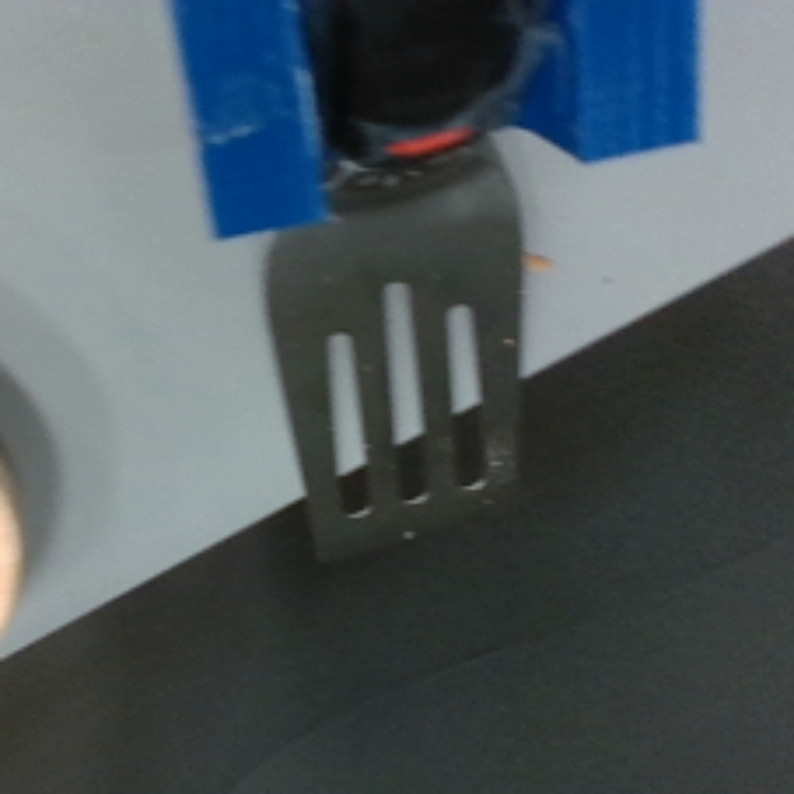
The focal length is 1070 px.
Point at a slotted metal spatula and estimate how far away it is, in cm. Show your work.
Position in the image: (435, 232)
Edges: (281, 376), (518, 328)
Size in pixels = √((518 − 281)² + (376 − 328)²) = 242 px
Actual size ≈ 4.1 cm
Depth = focal length × actual size / size in pixels = 1070 × 4.1 / 242 = 18.1 cm
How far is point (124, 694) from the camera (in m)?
0.419
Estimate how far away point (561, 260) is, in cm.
17.7
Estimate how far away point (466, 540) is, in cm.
37.0
